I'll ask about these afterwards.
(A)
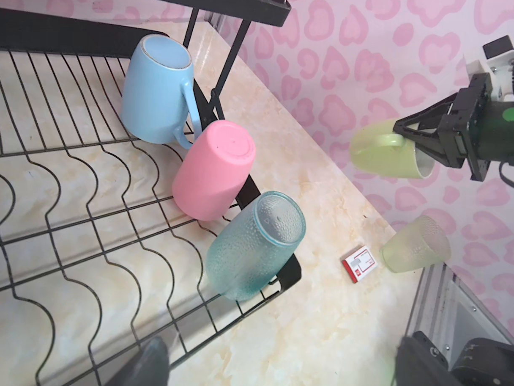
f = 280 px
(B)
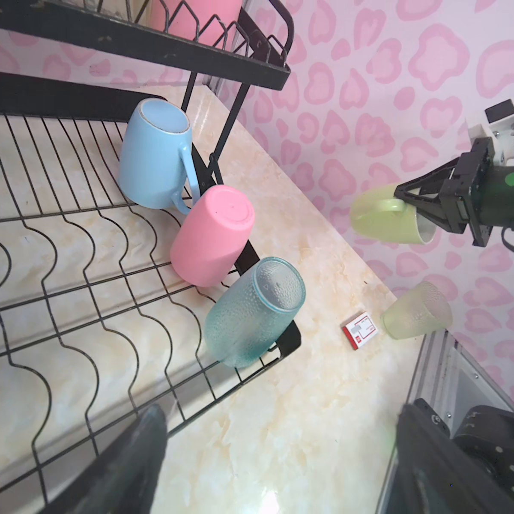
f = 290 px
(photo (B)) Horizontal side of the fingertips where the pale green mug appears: right
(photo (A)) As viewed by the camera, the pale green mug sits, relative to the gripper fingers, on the right.
